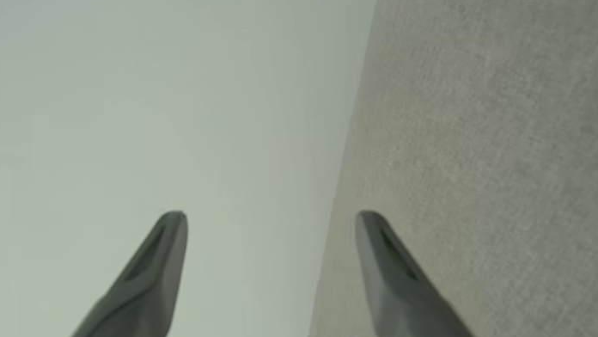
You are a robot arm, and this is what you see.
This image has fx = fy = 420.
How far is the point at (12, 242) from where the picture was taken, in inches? 25.8 in
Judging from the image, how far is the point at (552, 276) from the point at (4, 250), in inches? 30.8 in
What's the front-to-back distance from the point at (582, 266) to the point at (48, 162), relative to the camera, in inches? 18.0 in
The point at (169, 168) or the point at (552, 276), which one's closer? the point at (552, 276)
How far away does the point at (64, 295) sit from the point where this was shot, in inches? 28.3 in
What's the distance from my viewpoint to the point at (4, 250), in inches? 26.0 in
